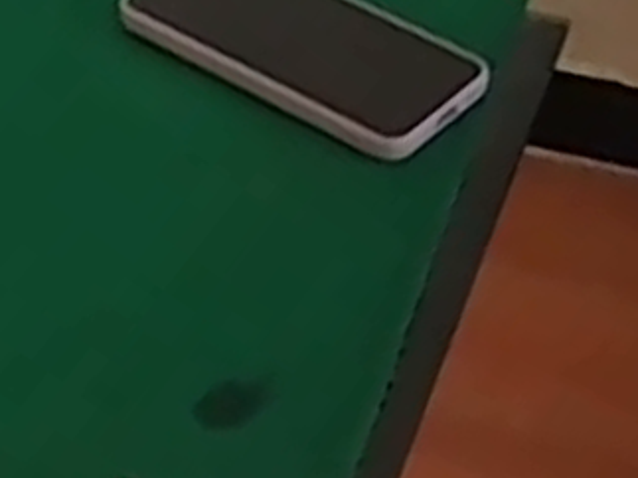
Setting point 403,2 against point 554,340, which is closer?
point 403,2

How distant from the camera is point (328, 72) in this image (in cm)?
69.1

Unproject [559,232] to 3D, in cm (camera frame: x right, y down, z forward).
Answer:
(26.6, -0.8, 171.7)

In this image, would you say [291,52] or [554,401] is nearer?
[291,52]

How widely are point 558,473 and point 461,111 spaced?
0.941 metres

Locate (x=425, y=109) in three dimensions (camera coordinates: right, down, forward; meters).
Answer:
(0.047, -0.057, 0.687)

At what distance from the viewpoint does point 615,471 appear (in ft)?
5.029

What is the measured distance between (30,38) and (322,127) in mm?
134

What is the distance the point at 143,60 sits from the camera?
70.5 centimetres

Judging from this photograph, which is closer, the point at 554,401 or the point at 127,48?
the point at 127,48

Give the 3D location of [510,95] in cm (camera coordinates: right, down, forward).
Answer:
(8.2, -6.2, 67.3)

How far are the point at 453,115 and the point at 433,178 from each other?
0.094ft

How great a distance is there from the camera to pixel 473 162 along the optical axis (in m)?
0.664

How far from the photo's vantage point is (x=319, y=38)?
703 millimetres

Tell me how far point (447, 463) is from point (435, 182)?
84.6cm

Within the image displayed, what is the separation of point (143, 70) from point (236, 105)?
0.046m

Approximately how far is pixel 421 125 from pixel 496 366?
3.247ft

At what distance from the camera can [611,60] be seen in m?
1.712

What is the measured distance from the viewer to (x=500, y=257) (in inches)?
66.22

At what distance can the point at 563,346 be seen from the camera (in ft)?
5.454

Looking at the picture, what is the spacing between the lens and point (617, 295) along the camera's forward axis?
5.557 feet
